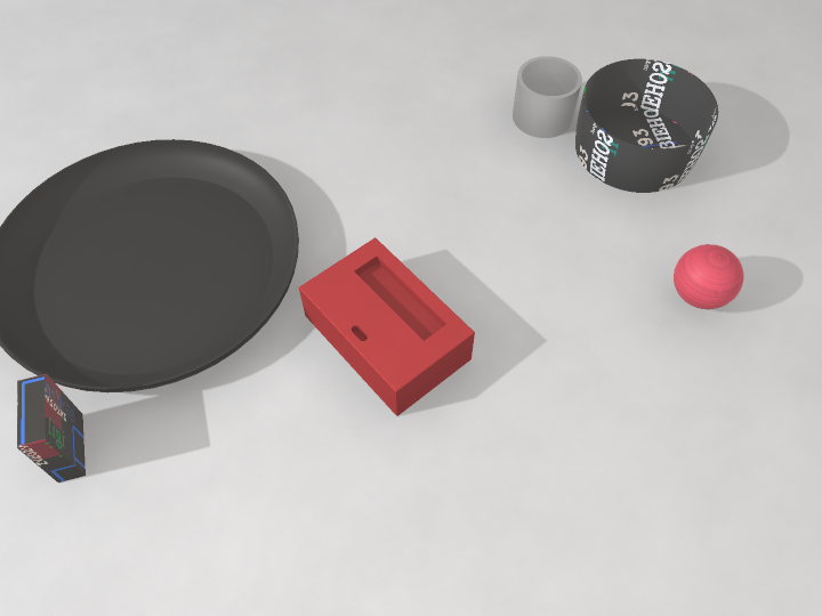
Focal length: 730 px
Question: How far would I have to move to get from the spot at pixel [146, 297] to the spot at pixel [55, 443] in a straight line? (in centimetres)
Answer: 13.0 cm

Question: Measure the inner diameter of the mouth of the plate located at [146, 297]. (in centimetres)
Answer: 20.7 cm

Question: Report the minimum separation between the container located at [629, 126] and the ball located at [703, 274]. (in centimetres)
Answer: 7.1 cm

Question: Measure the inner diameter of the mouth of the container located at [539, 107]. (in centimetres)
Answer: 4.3 cm

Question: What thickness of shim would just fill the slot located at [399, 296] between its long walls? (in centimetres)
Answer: 1.9 cm

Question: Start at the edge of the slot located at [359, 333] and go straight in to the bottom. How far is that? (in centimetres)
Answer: 0.7 cm

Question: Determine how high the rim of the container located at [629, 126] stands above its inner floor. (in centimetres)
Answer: 4.4 cm

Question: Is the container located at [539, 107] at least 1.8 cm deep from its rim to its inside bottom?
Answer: yes

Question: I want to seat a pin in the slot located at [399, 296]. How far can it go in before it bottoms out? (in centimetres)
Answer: 0.7 cm

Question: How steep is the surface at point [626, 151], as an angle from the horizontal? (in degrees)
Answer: 90 deg

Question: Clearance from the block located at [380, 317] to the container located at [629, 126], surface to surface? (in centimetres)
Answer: 17.7 cm

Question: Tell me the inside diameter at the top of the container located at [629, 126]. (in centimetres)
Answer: 9.5 cm

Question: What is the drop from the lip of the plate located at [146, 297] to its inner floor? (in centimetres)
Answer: 1.9 cm

